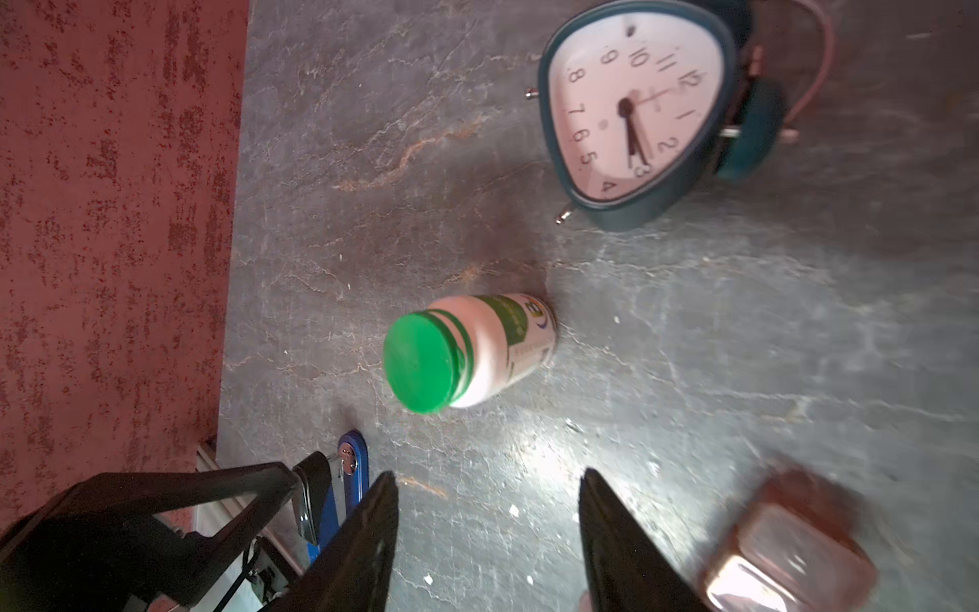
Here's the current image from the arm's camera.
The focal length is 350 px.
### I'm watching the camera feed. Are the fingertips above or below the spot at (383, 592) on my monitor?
above

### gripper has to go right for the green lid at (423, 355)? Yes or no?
no

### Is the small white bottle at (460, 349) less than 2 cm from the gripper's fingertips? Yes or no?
no

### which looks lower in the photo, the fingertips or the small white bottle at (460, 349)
the fingertips

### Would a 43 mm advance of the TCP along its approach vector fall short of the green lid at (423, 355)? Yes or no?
yes

